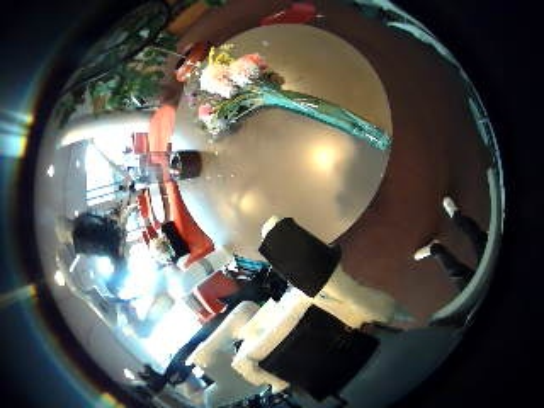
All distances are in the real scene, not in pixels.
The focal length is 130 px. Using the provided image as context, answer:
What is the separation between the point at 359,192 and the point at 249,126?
0.329 meters

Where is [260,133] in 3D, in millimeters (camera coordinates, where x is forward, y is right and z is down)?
(319, -20, -181)

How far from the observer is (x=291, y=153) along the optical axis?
0.292 m

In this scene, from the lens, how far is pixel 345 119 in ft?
0.604

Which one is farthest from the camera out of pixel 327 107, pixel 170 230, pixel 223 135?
pixel 170 230

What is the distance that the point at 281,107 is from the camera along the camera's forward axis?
275mm

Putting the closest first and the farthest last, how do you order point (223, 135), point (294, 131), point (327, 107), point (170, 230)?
point (327, 107) → point (294, 131) → point (223, 135) → point (170, 230)

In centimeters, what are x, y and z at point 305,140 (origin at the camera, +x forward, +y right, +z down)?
(26.9, 8.4, -13.8)

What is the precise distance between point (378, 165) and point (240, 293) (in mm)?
579

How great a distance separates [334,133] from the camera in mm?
233

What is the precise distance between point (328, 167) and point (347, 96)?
0.166m

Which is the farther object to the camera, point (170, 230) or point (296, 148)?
point (170, 230)

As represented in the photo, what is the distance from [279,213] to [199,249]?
1.262 m

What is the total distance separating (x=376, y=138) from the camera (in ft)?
0.569

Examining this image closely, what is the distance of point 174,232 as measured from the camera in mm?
1071

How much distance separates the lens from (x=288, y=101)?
8.55 inches

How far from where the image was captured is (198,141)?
17.95 inches

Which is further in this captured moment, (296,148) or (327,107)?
(296,148)

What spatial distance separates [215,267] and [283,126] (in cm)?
62.5

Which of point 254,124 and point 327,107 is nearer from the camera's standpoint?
point 327,107

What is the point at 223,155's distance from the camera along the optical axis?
40.1 centimetres

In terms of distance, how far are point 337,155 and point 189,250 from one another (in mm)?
1370

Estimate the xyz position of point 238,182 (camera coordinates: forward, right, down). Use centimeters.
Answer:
(39.2, -9.2, -5.7)
